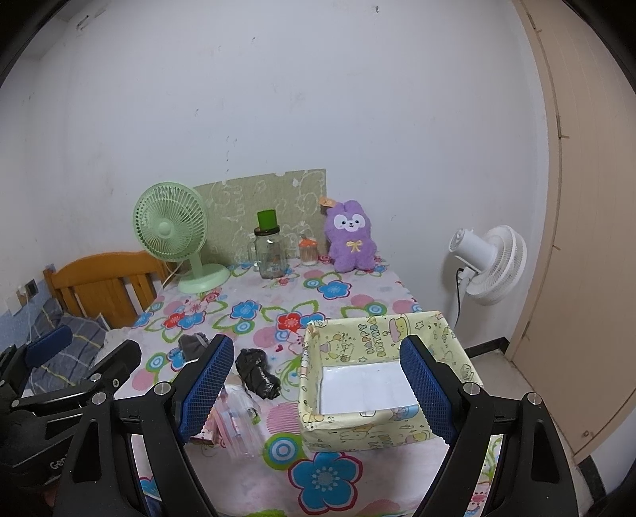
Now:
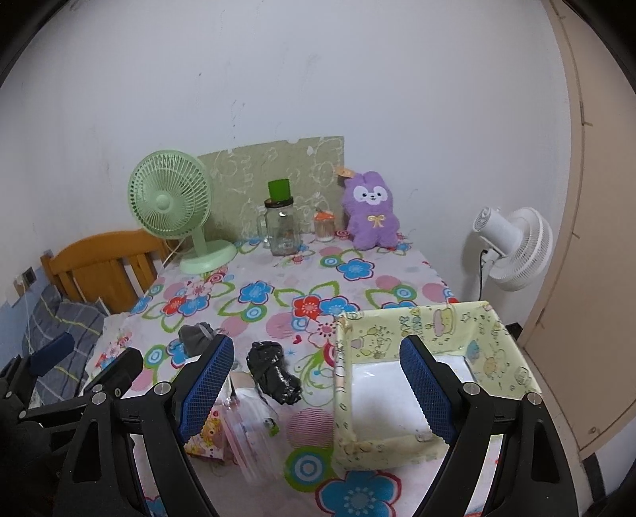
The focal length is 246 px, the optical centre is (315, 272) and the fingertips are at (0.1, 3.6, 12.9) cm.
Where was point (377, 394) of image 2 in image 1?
[344, 392]
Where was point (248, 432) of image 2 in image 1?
[234, 417]
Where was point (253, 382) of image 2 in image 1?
[240, 381]
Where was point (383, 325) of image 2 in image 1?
[346, 332]
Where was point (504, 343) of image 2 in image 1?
[451, 345]
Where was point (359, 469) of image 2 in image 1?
[325, 452]
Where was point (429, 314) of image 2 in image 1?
[385, 322]
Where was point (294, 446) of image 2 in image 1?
[272, 433]
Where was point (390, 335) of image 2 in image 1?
[352, 340]
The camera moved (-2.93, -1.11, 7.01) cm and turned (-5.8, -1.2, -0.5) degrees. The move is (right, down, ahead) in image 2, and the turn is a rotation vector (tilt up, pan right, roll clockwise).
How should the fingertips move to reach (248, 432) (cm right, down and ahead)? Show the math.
In image 1: (234, 417)
Lens distortion: significant, but it mostly cancels in the depth
Without the rotation = (234, 417) rotated by (5.8, 1.2, 0.5) degrees = (243, 384)
Disparity in y = 384 - 432 = -48 px
Pixels from centre = 384 - 272 = 112 px
Depth = (focal length * move down - pixels from centre * move ahead) / disparity = (246 * (-1.11) - 112 * 7.01) / (-48) = (-273.06 - 785.12) / (-48) = -1058.18 / (-48) = 22.0 cm
Right of the camera ~ -7.5 cm
Down from the camera ~ 17.5 cm
From the fingertips = (right, down, depth) - fingertips = (-7.5, 17.5, 22.0) - (0.1, 3.6, 12.9) = (-7.6, 13.9, 9.1) cm
Is that point where the fingertips would close? no
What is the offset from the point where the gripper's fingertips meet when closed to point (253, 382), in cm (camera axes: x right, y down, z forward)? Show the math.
In image 1: (240, 381)
Lens distortion: too large to triangulate
Depth by eye ~ 28.9 cm
Right of the camera ~ -8.2 cm
Down from the camera ~ 14.2 cm
From the fingertips = (right, down, depth) - fingertips = (-8.2, 14.2, 28.9) - (0.1, 3.6, 12.9) = (-8.3, 10.6, 16.0) cm
Is that point where the fingertips would close? no
